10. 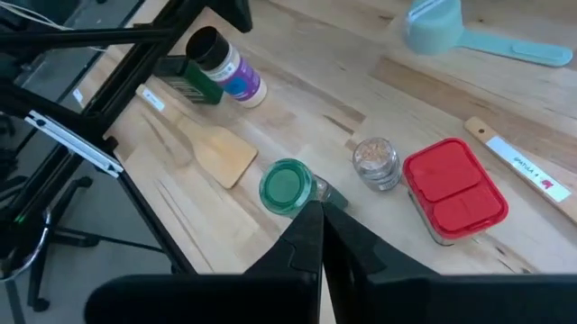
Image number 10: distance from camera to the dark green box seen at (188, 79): 38.5 centimetres
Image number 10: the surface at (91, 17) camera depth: 244.1 centimetres
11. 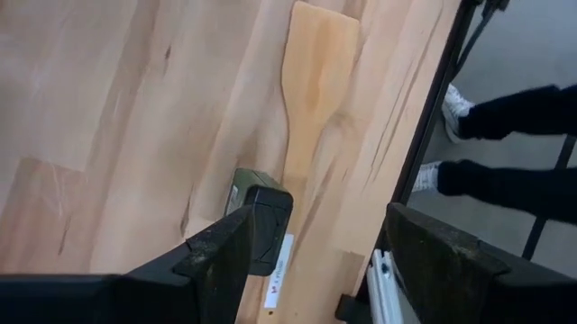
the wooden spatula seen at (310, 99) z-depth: 26.4 centimetres
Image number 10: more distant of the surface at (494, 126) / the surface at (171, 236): The surface at (171, 236)
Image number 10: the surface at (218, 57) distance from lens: 32.5 centimetres
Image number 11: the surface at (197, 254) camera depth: 6.7 centimetres
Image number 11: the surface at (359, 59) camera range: 27.4 centimetres
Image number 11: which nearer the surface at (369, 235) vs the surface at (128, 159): The surface at (128, 159)
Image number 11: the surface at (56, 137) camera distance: 21.6 centimetres
